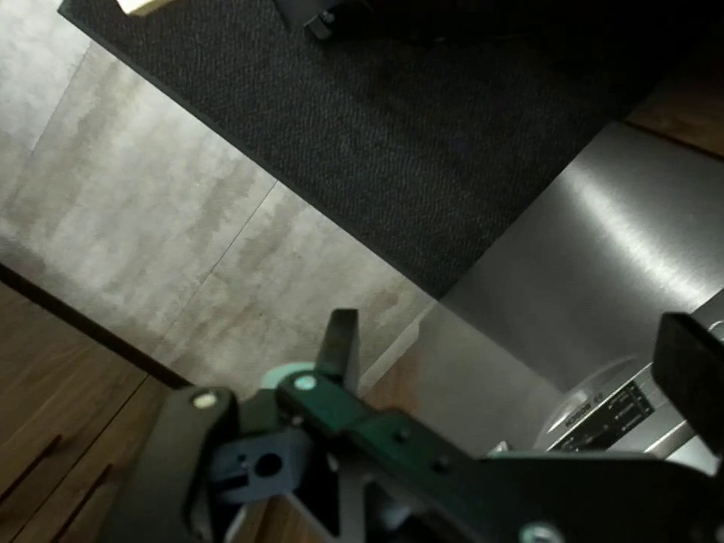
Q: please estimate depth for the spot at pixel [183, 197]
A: 127.9 cm.
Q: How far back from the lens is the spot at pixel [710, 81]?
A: 84.1 cm.
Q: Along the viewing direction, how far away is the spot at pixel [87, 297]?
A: 139.8 cm.
